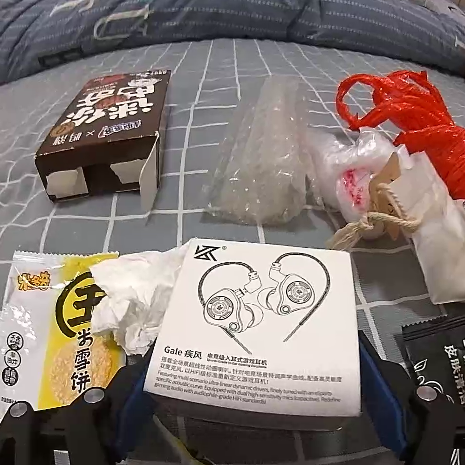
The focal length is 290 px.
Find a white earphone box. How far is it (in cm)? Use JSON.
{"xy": [256, 324], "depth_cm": 9.7}
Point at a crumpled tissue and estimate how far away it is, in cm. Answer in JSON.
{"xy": [131, 302], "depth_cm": 11.2}
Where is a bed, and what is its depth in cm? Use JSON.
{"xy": [343, 61], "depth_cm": 47.5}
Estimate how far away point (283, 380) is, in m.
0.084
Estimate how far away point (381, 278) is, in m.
0.156
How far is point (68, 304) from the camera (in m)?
0.132
